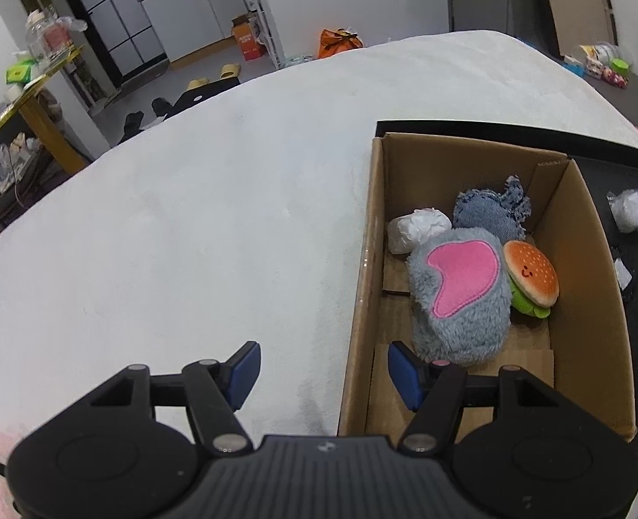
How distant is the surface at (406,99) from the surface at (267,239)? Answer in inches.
11.2 in
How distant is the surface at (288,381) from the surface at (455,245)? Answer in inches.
6.1 in
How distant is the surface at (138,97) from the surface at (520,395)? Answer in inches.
106.4 in
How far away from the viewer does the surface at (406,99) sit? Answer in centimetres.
40.9 cm
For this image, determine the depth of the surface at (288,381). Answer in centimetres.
23.6 cm
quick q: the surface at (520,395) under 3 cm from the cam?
no
